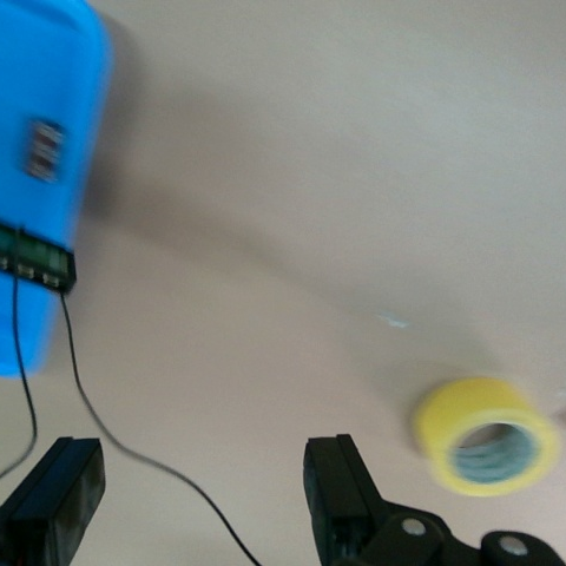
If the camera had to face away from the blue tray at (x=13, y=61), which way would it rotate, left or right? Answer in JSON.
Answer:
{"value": "right"}
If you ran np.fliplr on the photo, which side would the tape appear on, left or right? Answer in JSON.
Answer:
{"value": "left"}
